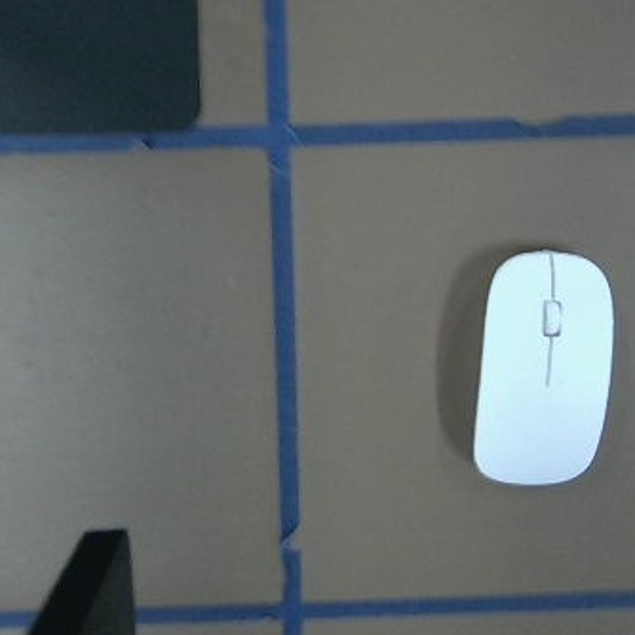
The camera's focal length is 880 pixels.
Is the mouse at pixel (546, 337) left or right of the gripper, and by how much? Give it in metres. Right 0.084 metres.
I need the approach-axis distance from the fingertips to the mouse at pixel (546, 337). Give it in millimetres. About 233 millimetres.
